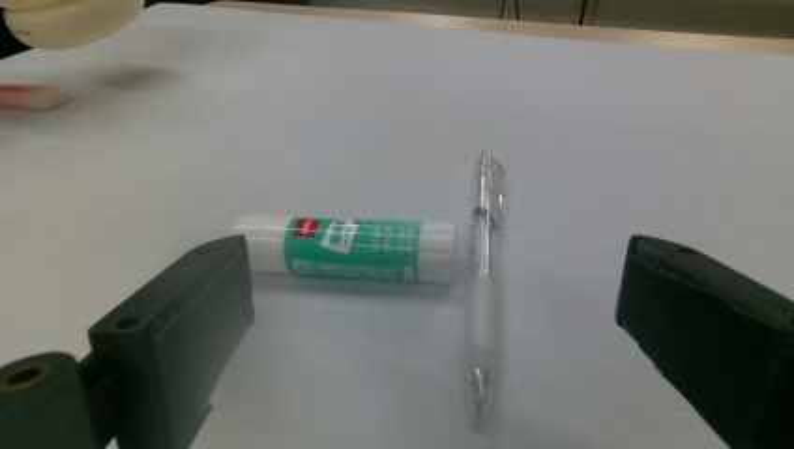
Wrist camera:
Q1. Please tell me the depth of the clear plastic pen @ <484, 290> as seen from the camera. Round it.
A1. 7 inches.

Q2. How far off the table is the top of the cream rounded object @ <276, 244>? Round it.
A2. 1 inch.

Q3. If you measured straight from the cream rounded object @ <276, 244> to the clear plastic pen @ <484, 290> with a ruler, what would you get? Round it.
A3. 4 inches.

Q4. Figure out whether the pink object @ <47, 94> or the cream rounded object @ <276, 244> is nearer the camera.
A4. The cream rounded object.

